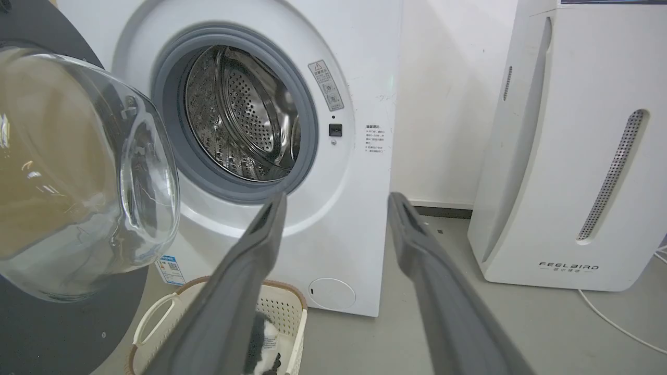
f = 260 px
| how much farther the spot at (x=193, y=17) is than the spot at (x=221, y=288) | 33.6 centimeters |
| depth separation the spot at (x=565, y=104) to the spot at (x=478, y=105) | 35.4 centimeters |
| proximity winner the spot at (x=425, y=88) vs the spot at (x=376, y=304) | the spot at (x=376, y=304) |
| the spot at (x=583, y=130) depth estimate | 47.2 centimeters |
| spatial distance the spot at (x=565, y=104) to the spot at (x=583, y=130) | 6.6 centimeters |
